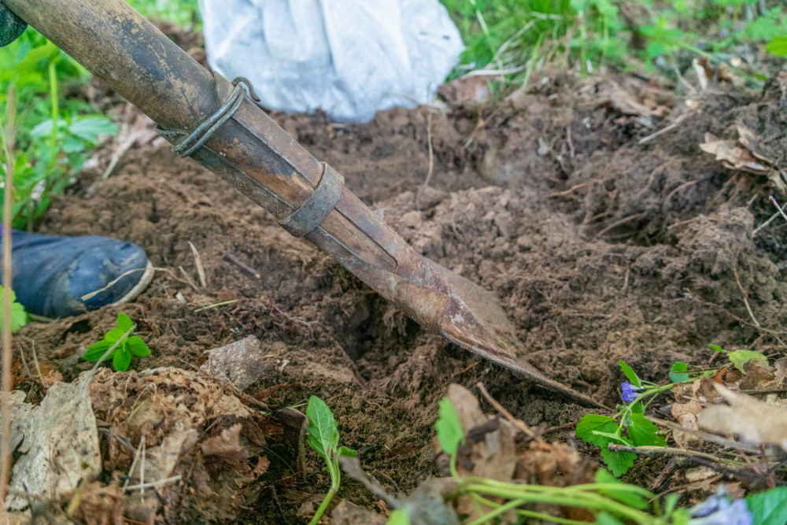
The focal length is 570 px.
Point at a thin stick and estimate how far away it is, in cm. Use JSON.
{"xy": [665, 451], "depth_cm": 29.3}
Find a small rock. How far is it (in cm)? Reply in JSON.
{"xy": [238, 362], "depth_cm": 35.9}
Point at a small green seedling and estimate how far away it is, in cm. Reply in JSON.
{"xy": [120, 345], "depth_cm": 34.8}
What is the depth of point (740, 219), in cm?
44.4
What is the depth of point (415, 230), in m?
0.501
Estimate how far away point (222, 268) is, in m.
0.465
